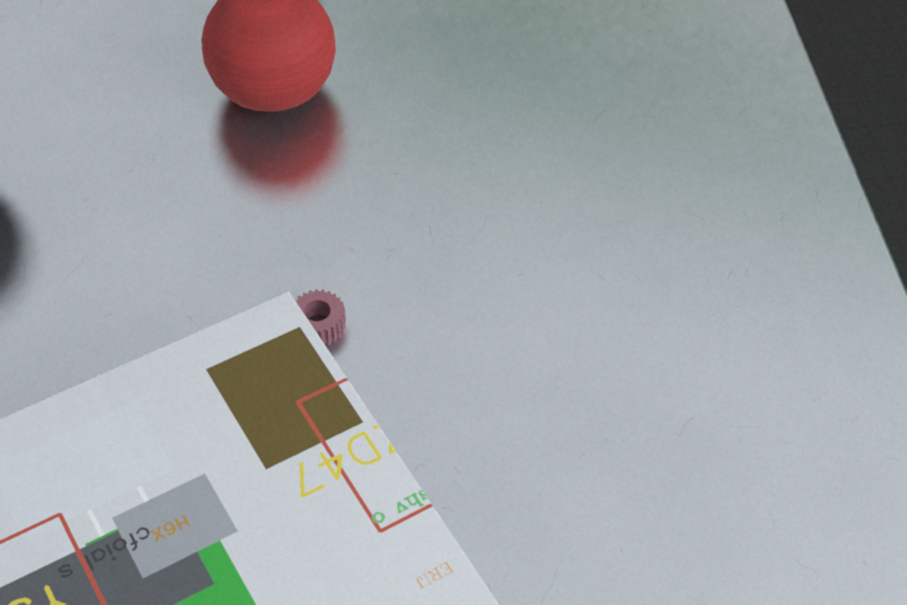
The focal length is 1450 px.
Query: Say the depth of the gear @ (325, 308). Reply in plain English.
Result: Depth: 25.1 inches.
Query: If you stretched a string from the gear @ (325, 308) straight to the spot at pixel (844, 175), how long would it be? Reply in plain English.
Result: That's roughly 10.2 inches.
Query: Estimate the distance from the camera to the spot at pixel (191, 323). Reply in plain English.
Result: Around 25.2 inches.
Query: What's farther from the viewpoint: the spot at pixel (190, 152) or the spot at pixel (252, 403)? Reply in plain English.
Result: The spot at pixel (190, 152) sits farther back.
